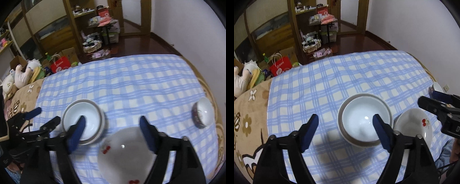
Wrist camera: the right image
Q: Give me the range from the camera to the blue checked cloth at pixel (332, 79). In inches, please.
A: 12.5
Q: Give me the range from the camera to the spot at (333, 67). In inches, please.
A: 13.6
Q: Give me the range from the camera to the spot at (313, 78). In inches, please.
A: 12.9
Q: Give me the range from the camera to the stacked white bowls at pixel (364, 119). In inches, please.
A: 8.3
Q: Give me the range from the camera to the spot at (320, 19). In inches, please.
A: 30.2
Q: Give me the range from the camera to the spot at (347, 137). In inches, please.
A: 6.4
